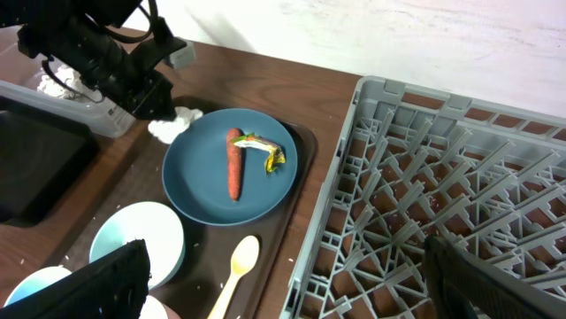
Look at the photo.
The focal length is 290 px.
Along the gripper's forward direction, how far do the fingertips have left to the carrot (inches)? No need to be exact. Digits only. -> 14
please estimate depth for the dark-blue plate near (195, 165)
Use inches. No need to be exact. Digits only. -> 19
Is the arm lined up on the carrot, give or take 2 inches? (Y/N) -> N
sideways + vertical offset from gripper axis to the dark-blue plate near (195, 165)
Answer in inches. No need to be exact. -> 6 left, 5 down
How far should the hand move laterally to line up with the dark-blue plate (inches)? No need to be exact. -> 6 left
